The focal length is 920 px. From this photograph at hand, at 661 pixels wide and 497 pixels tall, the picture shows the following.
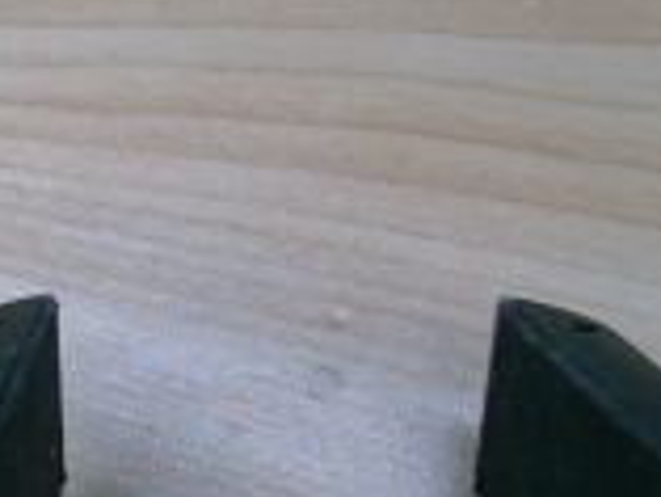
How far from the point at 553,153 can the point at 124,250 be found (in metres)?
0.064

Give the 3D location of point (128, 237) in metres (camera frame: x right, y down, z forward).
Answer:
(-0.029, -0.002, 0.130)

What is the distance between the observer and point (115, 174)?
0.137 metres

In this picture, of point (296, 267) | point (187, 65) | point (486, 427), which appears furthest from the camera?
point (187, 65)

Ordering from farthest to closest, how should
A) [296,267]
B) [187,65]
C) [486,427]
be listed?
1. [187,65]
2. [296,267]
3. [486,427]

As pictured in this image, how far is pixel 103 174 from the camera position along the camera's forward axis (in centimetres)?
13.7

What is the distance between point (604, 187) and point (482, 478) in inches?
1.93

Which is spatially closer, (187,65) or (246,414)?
(246,414)

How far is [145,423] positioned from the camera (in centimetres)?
11.4

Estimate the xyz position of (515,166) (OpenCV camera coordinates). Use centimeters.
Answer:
(2.6, -1.2, 14.0)

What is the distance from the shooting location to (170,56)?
0.495 ft

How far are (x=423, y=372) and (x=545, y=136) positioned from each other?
1.74 inches

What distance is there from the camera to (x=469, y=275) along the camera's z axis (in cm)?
12.8

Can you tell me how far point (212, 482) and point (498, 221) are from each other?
2.16 inches

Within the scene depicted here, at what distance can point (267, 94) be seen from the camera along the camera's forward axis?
14.6 centimetres

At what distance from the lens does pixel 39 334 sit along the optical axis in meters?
0.087

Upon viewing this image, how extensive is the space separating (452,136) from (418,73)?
0.014 metres

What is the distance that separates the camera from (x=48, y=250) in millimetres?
128

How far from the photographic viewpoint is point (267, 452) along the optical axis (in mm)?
112

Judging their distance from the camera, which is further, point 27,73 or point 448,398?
point 27,73

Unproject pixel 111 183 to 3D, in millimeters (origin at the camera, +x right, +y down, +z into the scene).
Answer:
(-33, -10, 136)
